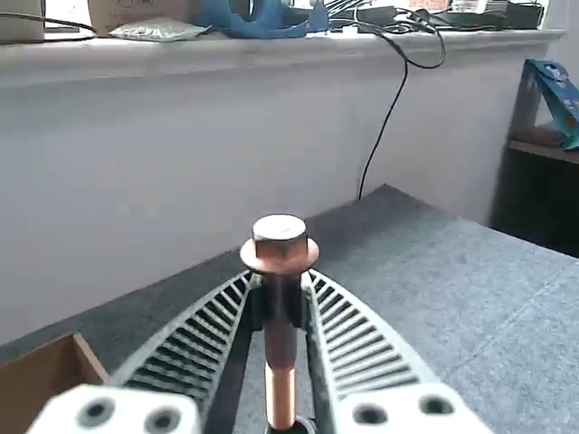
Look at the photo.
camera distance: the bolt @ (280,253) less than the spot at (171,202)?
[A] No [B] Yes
B
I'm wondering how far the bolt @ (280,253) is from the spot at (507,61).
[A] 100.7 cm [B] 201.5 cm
A
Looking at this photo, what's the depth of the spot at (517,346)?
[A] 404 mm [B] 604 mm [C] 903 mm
A
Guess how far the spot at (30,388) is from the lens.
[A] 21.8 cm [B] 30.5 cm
B
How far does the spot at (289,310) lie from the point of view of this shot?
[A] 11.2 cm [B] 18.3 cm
A
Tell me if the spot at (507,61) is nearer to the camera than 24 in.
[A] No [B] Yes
A
